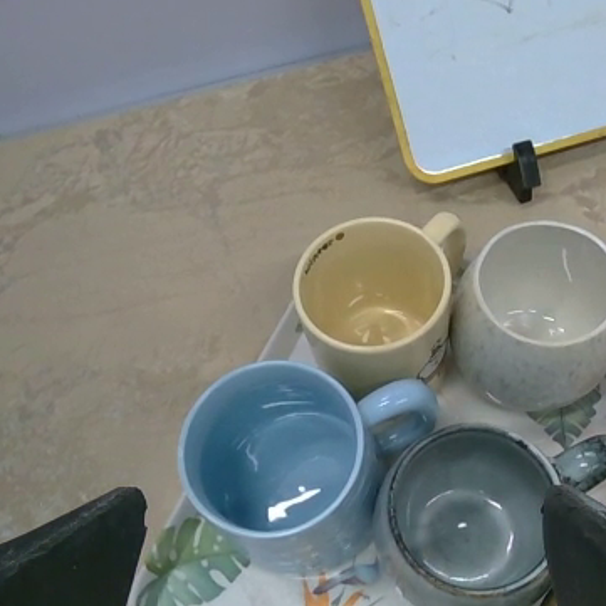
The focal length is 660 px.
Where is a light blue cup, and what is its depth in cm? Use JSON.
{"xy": [281, 467], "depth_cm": 38.6}
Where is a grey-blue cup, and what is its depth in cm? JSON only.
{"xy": [460, 539], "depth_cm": 35.9}
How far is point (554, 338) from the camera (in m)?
0.384
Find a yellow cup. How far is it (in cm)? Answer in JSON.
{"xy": [375, 277], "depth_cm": 37.5}
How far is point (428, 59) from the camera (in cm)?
42.9
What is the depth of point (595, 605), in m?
0.116
